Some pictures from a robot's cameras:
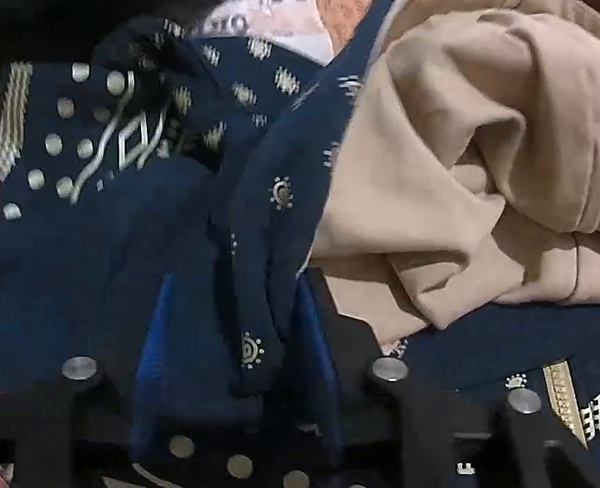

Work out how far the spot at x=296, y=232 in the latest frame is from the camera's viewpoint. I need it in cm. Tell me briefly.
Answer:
Its depth is about 11.3 cm.
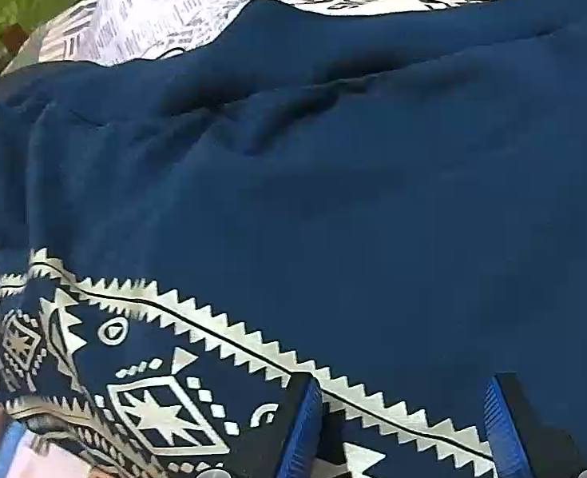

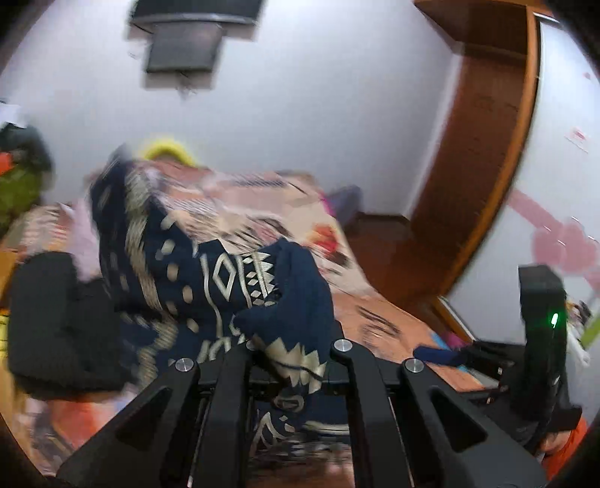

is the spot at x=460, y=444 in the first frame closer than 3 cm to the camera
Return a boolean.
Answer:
False
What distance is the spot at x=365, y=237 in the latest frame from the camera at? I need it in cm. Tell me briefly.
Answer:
The depth is 175.8 cm.
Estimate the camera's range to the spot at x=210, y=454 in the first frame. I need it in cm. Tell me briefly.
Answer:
It's 13.3 cm away.
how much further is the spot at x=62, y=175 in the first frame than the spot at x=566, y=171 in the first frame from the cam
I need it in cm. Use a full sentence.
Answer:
The spot at x=62, y=175 in the first frame is 3.3 cm farther back.
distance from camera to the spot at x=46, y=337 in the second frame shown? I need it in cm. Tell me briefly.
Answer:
Depth: 16.0 cm.
